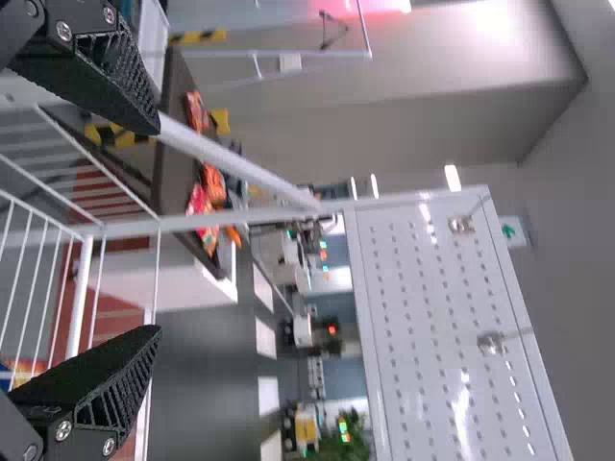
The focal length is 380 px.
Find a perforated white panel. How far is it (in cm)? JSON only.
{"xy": [442, 317], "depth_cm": 43.2}
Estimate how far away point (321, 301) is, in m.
8.176
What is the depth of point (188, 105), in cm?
150.7
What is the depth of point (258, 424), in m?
4.934
